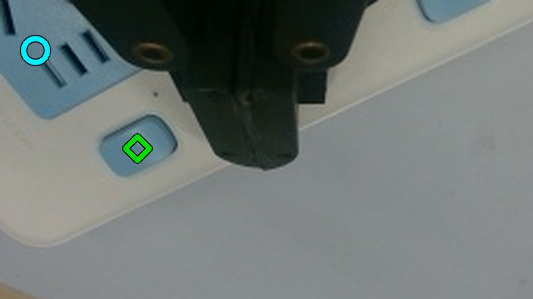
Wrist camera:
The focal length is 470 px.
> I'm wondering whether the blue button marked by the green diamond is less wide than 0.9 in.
yep
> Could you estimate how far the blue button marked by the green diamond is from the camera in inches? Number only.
4.5
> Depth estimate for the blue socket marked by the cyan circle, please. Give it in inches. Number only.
4.2
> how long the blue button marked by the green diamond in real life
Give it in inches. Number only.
0.7
